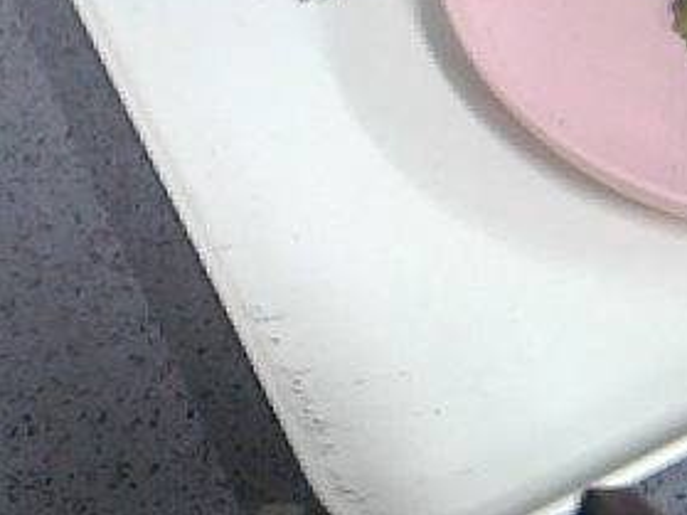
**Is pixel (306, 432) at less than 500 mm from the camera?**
yes

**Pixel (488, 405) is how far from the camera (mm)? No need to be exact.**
299 mm

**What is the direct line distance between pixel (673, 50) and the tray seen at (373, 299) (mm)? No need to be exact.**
118 mm

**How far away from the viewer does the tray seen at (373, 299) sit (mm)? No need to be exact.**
321 mm

